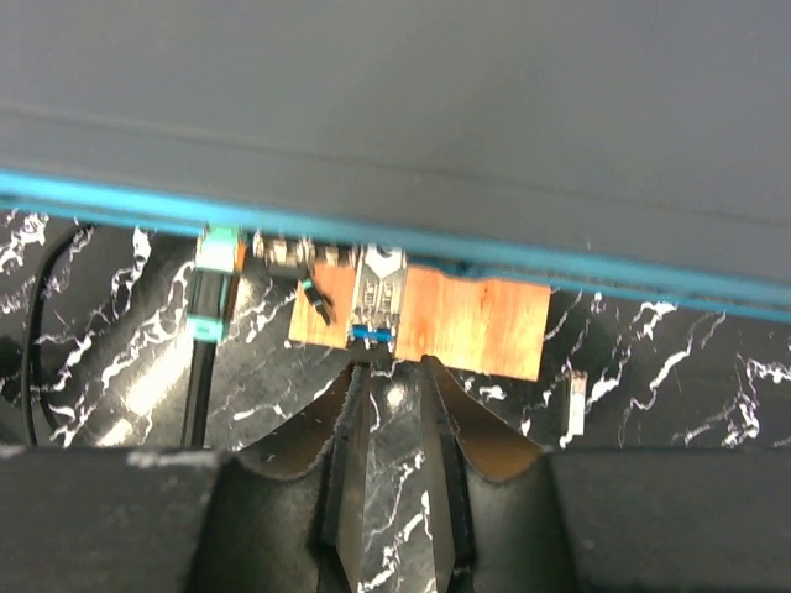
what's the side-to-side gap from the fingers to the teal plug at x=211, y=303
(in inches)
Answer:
2.1 left
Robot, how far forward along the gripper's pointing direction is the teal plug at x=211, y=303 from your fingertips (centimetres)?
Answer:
1.0
